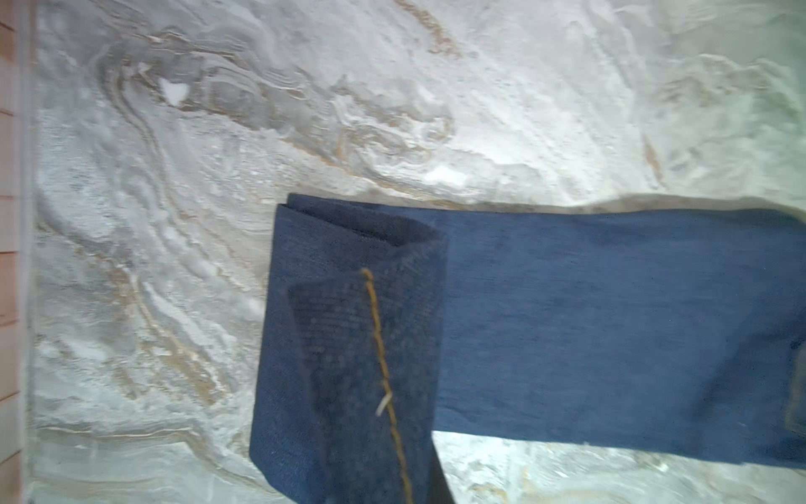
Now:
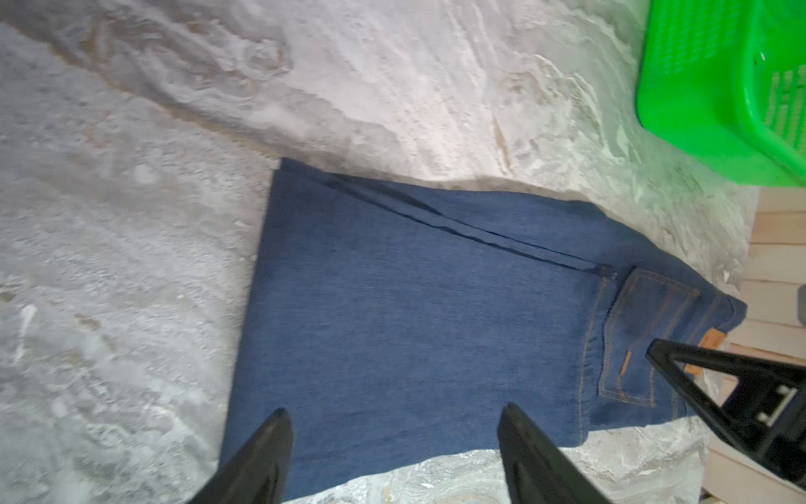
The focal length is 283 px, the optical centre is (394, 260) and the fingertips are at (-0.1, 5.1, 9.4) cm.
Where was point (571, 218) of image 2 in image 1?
[746, 229]
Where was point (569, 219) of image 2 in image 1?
[742, 230]
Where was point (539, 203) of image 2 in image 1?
[699, 217]
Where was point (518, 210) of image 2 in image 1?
[672, 227]
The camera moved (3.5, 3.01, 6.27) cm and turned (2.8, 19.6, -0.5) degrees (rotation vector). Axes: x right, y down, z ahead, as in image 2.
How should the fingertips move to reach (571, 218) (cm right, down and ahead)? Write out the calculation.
In image 1: (746, 229)
Lens distortion: small
Without the rotation = (746, 229) rotated by (-2.8, -19.6, 0.5) degrees = (568, 251)
Disparity in y = 251 - 218 = 33 px
Pixels from centre = 251 - 260 = -9 px
Depth = (focal length · move down - pixels from centre · move ahead) / disparity = (283 · 3.01 - (-9) · 6.27) / 33 = (851.83 - (-56.43)) / 33 = 908.26 / 33 = 27.5 cm
Right of the camera ≈ 17.3 cm
Down from the camera ≈ -3.8 cm
From the fingertips = (right, down, depth) - fingertips = (17.3, -3.8, 27.5) - (-0.1, 5.1, 9.4) = (17.4, -8.9, 18.1) cm
Between the fingers? no
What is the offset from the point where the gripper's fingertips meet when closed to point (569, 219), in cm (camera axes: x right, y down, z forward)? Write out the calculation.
In image 1: (742, 230)
Lens distortion: small
Without the rotation = (742, 230) rotated by (-2.8, -19.6, 0.5) degrees = (565, 252)
Disparity in y = 252 - 219 = 33 px
Pixels from centre = 252 - 260 = -8 px
Depth = (focal length · move down - pixels from centre · move ahead) / disparity = (283 · 3.01 - (-8) · 6.27) / 33 = (851.83 - (-50.16)) / 33 = 901.99 / 33 = 27.3 cm
Right of the camera ≈ 17.0 cm
Down from the camera ≈ -3.7 cm
From the fingertips = (right, down, depth) - fingertips = (17.0, -3.7, 27.3) - (-0.1, 5.1, 9.4) = (17.1, -8.8, 17.9) cm
Between the fingers? no
